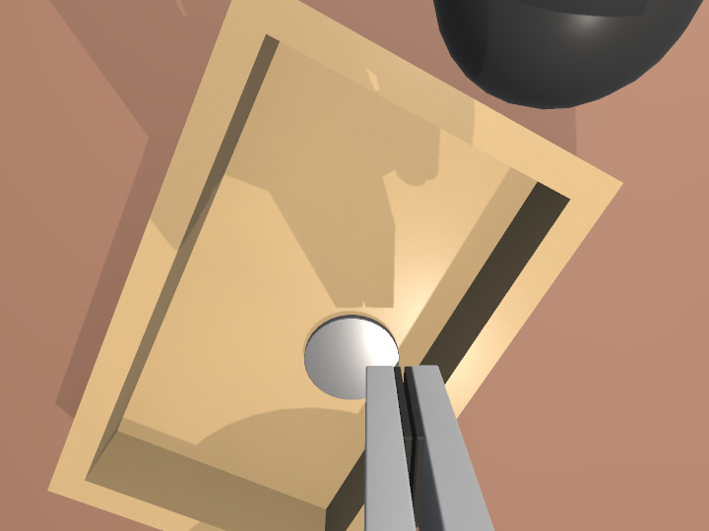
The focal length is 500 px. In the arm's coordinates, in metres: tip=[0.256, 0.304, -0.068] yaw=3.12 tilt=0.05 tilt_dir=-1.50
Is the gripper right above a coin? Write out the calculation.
Coin: at (348, 354)
Where the gripper would land: (389, 335)
Error right in the picture ≈ -0.010 m
Error up in the picture ≈ -0.005 m
Picture right, in the arm's axes = (cos(yaw), sin(yaw)) = (cos(3.12), sin(3.12)) = (-1.000, 0.022)
Picture up, in the arm's axes = (-sin(yaw), cos(yaw)) = (-0.022, -1.000)
Move = error right × picture right + error up × picture up = -0.010 × (-1.000, 0.022) + (-0.005) × (-0.022, -1.000) = (0.010, 0.005) m
Target = tip + move = (0.256, 0.304) + (0.010, 0.005) = (0.266, 0.309) m
Length of the move = √(0.010² + 0.005²) = 0.011 m
Lined up (within 0.02 m)? 0.011 < 0.02, so yes
